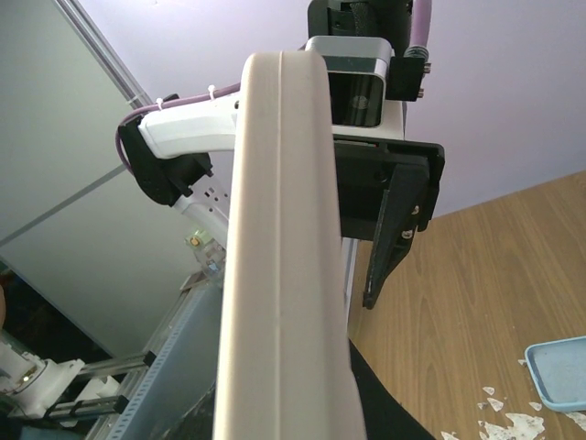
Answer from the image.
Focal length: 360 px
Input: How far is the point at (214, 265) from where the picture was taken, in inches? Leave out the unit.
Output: 36.1
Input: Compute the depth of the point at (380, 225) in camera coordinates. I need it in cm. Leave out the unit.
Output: 18.7
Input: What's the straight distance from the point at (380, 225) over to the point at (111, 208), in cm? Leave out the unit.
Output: 101.8
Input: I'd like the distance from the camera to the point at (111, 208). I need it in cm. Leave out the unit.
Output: 102.8
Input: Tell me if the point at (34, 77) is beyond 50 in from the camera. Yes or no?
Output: No.
